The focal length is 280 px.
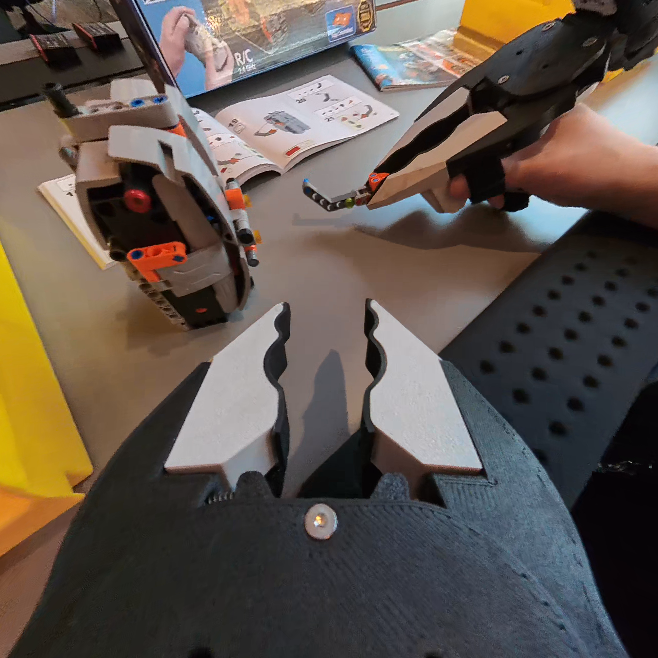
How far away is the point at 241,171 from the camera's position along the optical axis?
24.7 centimetres

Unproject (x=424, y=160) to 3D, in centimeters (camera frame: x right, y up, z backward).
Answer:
(6.9, 12.2, -20.0)

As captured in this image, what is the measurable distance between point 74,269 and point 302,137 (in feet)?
0.796

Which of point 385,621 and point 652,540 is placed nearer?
point 385,621

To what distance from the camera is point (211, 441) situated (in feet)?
0.223

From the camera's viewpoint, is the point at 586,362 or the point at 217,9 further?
the point at 217,9

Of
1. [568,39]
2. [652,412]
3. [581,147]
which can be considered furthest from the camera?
[652,412]

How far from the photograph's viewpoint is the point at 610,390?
0.552 ft

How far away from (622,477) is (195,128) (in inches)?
14.14

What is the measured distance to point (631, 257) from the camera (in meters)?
0.220

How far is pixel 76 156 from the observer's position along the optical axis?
10.7 centimetres

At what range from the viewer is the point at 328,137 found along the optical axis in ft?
0.979

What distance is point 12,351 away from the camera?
14.8 cm

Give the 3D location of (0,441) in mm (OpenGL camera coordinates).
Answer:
(-123, -42, -104)

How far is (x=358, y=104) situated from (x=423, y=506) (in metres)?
0.431

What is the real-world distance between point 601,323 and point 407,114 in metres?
0.317

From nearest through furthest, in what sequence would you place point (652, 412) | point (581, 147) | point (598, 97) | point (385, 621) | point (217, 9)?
point (385, 621), point (581, 147), point (652, 412), point (217, 9), point (598, 97)

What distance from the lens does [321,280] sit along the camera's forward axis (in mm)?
221

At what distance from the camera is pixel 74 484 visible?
5.70 inches

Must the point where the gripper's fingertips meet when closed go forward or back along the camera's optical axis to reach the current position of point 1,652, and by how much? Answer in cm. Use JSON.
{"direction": "back", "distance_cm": 3.2}

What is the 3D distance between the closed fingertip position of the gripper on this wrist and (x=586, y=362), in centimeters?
17.0

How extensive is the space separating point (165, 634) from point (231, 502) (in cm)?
1.8

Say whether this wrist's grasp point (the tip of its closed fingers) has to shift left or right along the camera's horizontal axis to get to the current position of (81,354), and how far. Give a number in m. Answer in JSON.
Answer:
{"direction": "left", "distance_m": 0.164}

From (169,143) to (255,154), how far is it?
185 mm

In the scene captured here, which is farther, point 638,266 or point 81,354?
point 638,266

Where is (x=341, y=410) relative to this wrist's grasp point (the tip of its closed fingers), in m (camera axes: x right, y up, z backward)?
(0.008, -0.066, -0.023)

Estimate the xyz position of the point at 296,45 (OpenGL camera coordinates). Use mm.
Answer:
(-40, 350, -341)
